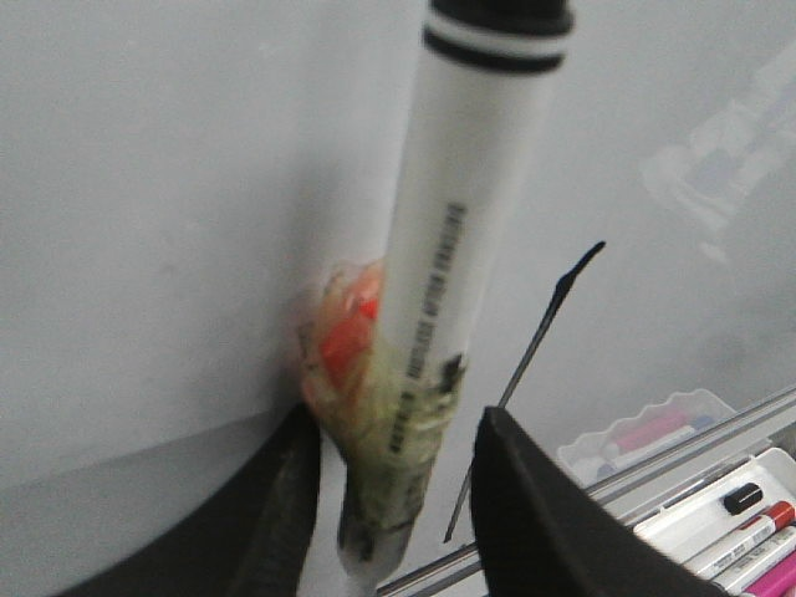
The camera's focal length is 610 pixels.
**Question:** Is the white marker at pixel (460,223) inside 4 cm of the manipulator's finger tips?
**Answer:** no

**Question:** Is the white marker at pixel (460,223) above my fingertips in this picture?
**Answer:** yes

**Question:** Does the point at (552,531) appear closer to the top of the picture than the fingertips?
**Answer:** no

